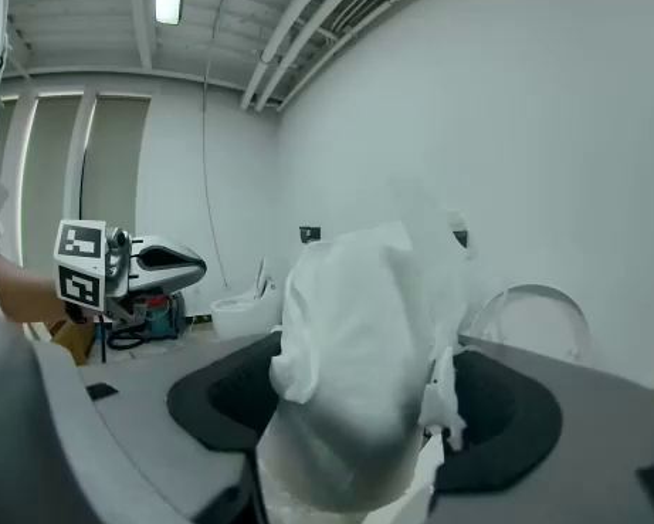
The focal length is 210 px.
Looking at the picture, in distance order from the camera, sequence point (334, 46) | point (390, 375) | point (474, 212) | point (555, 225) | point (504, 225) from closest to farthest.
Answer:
1. point (390, 375)
2. point (555, 225)
3. point (504, 225)
4. point (474, 212)
5. point (334, 46)

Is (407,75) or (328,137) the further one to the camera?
(328,137)

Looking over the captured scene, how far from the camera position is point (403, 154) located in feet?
2.995

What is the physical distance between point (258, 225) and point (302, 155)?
1.053 metres

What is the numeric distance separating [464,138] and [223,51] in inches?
99.47

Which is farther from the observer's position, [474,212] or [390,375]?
[474,212]

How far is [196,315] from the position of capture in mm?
2319

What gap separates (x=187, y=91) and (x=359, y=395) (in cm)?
322.0

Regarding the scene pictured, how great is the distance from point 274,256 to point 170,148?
1.754 meters

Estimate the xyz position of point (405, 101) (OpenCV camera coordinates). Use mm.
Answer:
(378, -804, 847)

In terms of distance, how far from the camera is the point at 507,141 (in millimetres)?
508

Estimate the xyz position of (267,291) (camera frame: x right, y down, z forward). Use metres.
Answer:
(-0.522, 0.265, 1.897)

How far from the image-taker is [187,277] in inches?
11.83

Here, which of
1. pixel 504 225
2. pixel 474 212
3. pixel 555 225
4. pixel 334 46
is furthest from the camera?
pixel 334 46

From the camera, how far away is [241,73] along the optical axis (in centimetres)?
191.1

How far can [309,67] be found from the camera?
1718mm

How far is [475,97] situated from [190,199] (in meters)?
2.658

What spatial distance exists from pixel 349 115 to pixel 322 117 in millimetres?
410

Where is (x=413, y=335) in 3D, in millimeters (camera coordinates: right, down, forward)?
(31, 28, 75)

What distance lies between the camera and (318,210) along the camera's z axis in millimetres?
1675

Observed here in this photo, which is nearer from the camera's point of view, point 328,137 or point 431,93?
point 431,93

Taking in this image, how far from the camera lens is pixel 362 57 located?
105.9cm

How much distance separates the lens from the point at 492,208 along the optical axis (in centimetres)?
60.6
